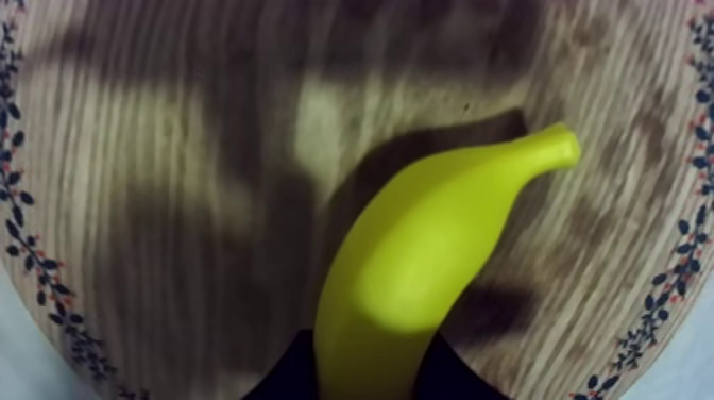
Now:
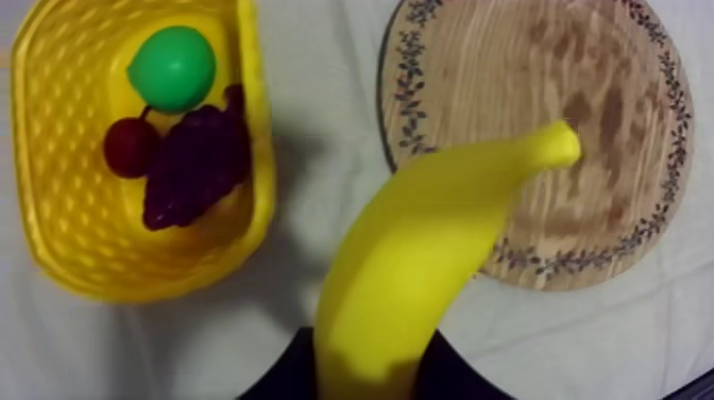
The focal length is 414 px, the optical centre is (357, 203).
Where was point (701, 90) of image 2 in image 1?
out of view
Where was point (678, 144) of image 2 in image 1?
[687, 251]
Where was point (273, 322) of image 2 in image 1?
out of view
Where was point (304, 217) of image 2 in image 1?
out of view
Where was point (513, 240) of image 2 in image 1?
out of view
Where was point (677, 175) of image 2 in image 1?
[663, 317]
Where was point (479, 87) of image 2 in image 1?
[114, 139]
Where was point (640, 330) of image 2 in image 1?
out of view
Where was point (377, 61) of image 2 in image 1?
out of view
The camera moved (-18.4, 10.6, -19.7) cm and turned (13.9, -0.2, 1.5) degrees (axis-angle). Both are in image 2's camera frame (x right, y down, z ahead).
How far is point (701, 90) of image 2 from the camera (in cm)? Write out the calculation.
In image 1: out of view, so can't triangulate
Depth ≈ 31.5 cm
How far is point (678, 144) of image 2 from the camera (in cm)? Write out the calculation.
In image 1: (687, 251)
Lens distortion: too large to triangulate
Depth ≈ 31.6 cm
